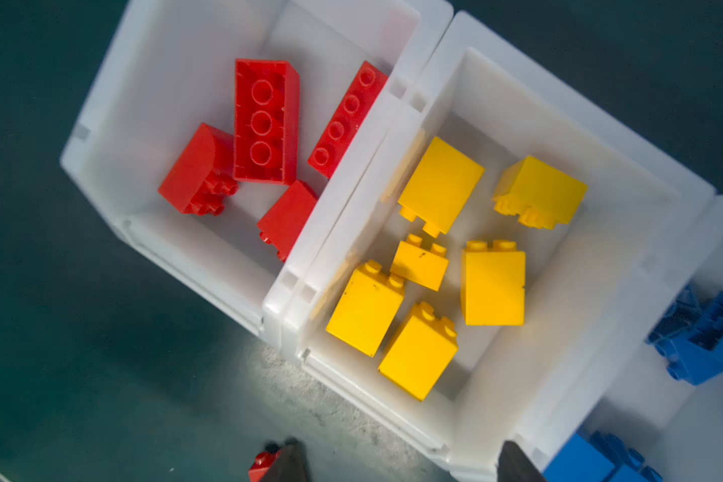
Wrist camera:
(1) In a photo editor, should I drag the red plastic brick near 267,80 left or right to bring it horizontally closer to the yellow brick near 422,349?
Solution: right
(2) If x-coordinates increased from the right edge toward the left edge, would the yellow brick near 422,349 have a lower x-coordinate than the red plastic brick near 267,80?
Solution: yes
